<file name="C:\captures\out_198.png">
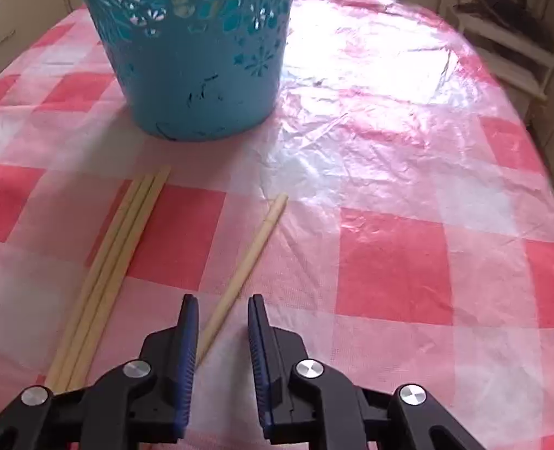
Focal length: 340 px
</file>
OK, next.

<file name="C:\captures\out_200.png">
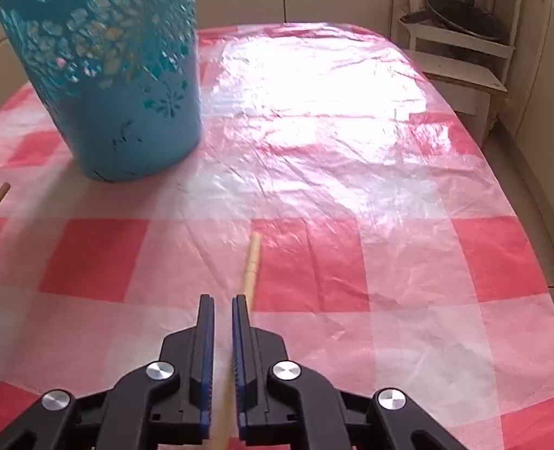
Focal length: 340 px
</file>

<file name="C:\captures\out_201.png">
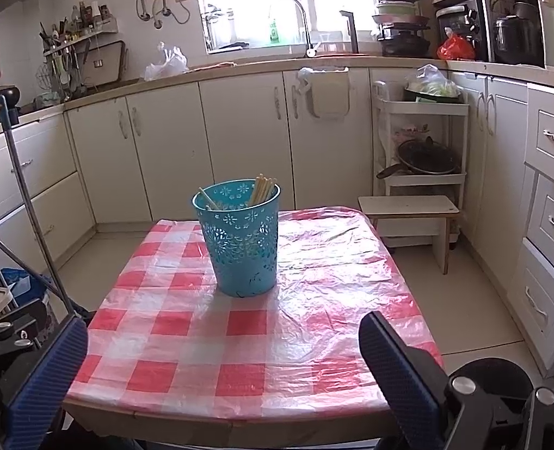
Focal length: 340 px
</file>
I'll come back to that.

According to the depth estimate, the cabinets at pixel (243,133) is 144.4 centimetres from the camera.
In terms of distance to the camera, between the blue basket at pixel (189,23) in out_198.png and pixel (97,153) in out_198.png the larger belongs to pixel (97,153) in out_198.png.
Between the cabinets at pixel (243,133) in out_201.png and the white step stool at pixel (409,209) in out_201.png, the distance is 77.5 centimetres.
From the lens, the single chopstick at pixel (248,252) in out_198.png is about 14.6 centimetres away.
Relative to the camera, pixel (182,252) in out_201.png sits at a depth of 66.3 centimetres.
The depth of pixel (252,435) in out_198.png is 10.2 centimetres.
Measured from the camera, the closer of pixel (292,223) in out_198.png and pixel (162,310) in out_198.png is pixel (162,310) in out_198.png.
